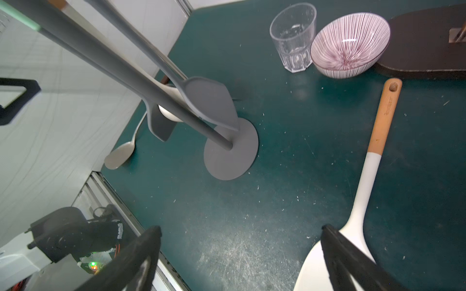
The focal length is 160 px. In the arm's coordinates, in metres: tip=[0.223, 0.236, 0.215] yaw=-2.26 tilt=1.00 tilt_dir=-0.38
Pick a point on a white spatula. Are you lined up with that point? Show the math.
White spatula: pixel (313, 280)
Spot straight below the gripper: (295, 232)
Error right in the image: about 0.019 m
Error up in the image: about -0.049 m
Image right, in the arm's axes = (cos(yaw), sin(yaw)) = (cos(-2.26), sin(-2.26)) = (-0.636, -0.772)
Image up, in the arm's axes = (-sin(yaw), cos(yaw)) = (0.772, -0.636)
Move = error right * image right + error up * image up = 0.019 * (-0.636, -0.772) + (-0.049) * (0.772, -0.636) = (-0.050, 0.016) m
Goal = tip + move = (0.223, 0.236) + (-0.050, 0.016) = (0.173, 0.252) m
Length of the move = sqrt((-0.050)^2 + 0.016^2) = 0.052 m
Lined up (within 0.02 m)? 0.052 >= 0.02, so no
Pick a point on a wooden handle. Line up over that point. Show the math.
Wooden handle: pixel (392, 87)
Spot straight below the gripper: (295, 232)
Error right in the image: about 0.181 m
Error up in the image: about 0.196 m
Image right, in the arm's axes = (cos(yaw), sin(yaw)) = (cos(-2.26), sin(-2.26)) = (-0.636, -0.772)
Image up, in the arm's axes = (-sin(yaw), cos(yaw)) = (0.772, -0.636)
Move = error right * image right + error up * image up = 0.181 * (-0.636, -0.772) + 0.196 * (0.772, -0.636) = (0.036, -0.264) m
Goal = tip + move = (0.223, 0.236) + (0.036, -0.264) = (0.259, -0.028) m
Length of the move = sqrt(0.036^2 + (-0.264)^2) = 0.266 m
Already lined up (within 0.02 m)? 0.266 >= 0.02, so no
